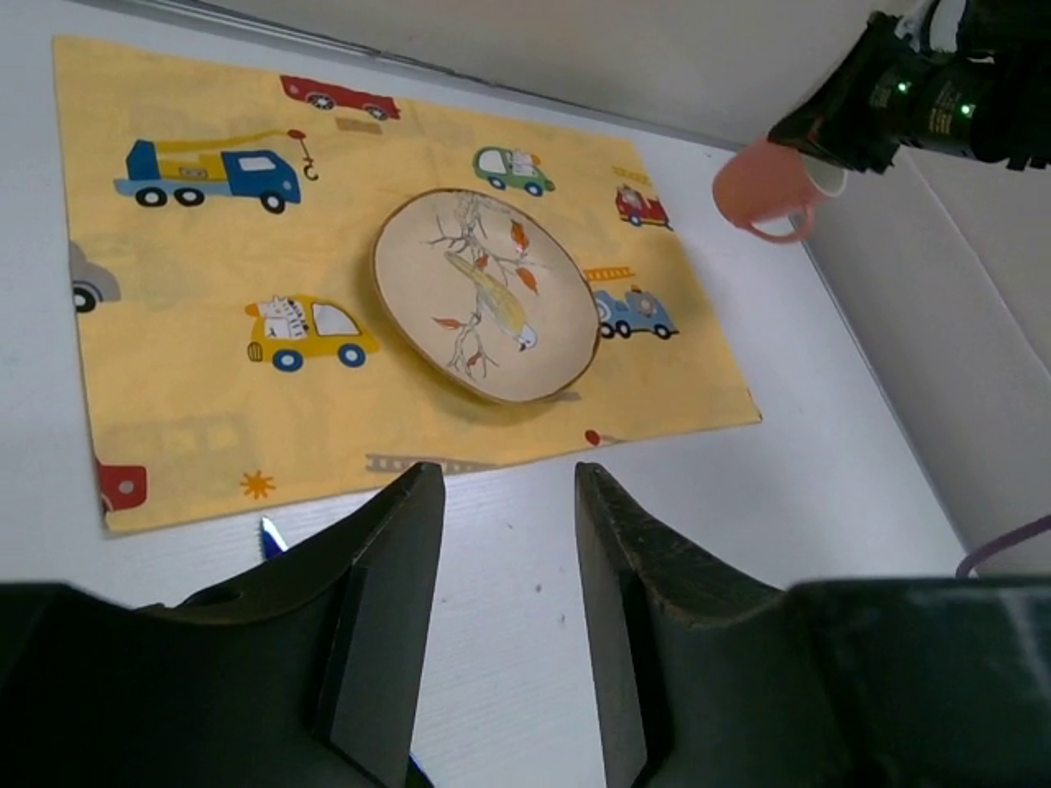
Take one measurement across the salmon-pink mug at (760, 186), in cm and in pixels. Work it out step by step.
Real size ≈ 9.2 cm
Edges: (722, 171), (813, 208)
Size in pixels = √((813 − 722)² + (208 − 171)²) = 98 px
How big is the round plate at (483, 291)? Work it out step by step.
Real size ≈ 19.4 cm
Edges: (399, 208), (572, 381)
Size in pixels = √((572 − 399)² + (381 − 208)²) = 245 px
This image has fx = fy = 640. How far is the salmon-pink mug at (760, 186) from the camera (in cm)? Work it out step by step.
Distance = focal length × real size ÷ size in pixels = 640 × 9.2 ÷ 98 = 60.1 cm
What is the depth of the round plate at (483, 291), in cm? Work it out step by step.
Distance = focal length × real size ÷ size in pixels = 640 × 19.4 ÷ 245 = 50.7 cm
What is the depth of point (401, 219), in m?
0.503
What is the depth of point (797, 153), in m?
0.542
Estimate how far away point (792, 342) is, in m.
0.747
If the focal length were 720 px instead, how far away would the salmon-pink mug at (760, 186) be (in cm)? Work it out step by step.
Distance = focal length × real size ÷ size in pixels = 720 × 9.2 ÷ 98 = 67.6 cm
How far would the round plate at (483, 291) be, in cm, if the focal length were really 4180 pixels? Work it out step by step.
Distance = focal length × real size ÷ size in pixels = 4180 × 19.4 ÷ 245 = 331.0 cm
